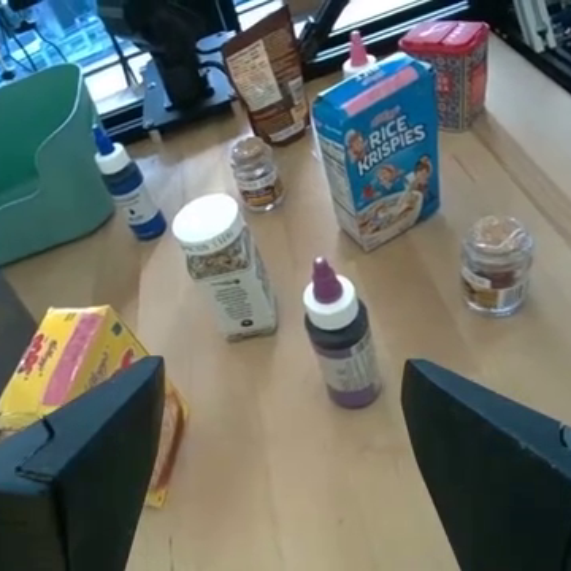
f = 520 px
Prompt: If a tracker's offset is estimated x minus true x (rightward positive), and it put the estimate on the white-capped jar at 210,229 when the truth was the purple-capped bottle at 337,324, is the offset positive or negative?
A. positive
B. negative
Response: B

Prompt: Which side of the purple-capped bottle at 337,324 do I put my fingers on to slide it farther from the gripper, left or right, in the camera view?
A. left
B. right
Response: A

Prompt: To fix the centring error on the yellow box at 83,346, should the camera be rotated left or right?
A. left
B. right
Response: A

